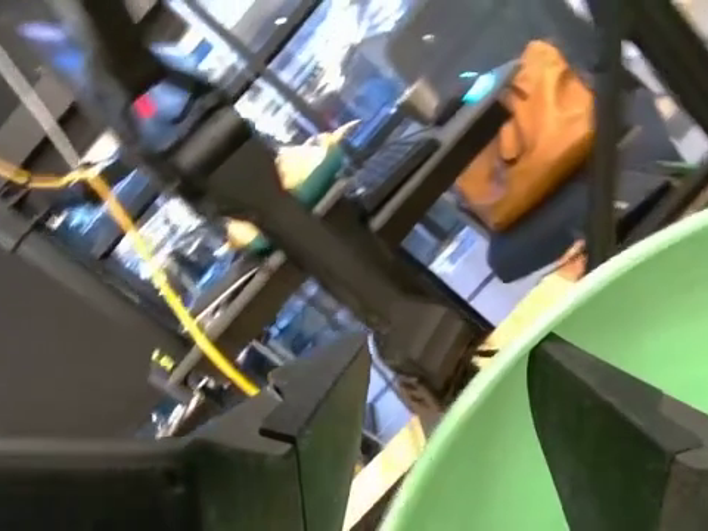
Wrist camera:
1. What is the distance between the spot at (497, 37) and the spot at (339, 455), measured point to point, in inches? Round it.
About 104 inches.
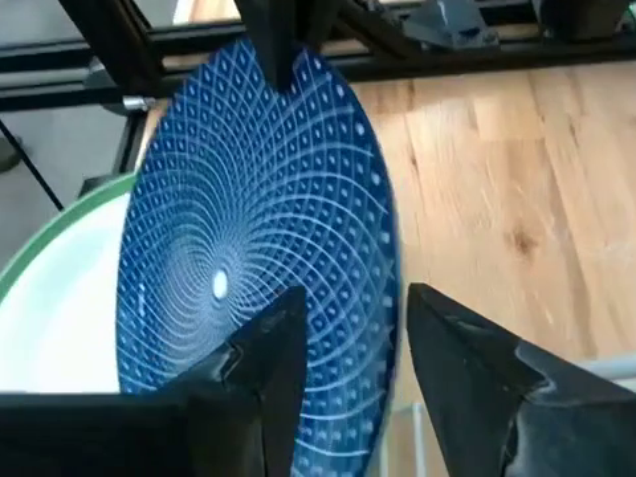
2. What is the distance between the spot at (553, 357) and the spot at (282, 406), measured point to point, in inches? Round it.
About 2 inches.
